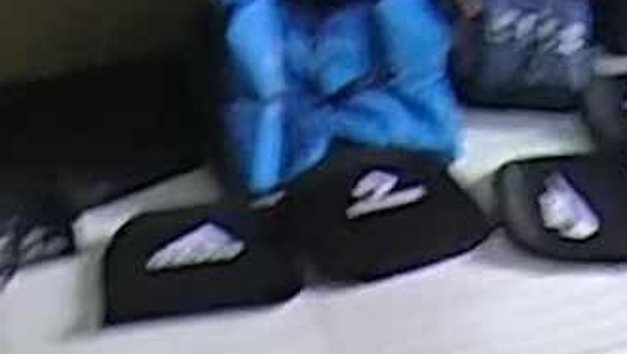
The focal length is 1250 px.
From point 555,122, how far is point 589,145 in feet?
0.215

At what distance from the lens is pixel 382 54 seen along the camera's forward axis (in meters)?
1.790

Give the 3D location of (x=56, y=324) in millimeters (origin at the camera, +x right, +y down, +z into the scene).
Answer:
(-338, 194, 1648)

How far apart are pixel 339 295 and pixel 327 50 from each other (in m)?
0.376

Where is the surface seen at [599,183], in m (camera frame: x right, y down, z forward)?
(0.403, 0.009, 1.748)

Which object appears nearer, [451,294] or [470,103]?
[451,294]

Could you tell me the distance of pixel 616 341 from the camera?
150.3 centimetres

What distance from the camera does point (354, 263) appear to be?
1.695m

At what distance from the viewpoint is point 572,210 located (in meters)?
1.682

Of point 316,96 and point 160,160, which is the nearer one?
point 316,96

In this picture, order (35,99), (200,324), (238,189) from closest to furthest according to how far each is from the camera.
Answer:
(200,324) → (238,189) → (35,99)

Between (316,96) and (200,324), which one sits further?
(316,96)

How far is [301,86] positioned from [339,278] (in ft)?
0.912

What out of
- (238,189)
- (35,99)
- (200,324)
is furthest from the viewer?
(35,99)

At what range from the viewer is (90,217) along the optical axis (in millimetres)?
1709

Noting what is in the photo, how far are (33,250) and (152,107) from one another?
1.198 feet

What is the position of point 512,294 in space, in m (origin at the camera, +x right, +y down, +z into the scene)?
(0.253, 0.149, 1.579)

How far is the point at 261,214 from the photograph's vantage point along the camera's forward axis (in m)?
1.725

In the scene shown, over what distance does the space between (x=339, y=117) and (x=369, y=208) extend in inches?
5.82

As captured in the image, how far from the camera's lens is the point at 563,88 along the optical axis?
73.16 inches

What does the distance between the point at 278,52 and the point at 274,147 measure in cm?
13.3

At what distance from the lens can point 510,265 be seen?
1617 millimetres

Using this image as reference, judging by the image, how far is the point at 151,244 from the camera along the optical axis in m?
1.685
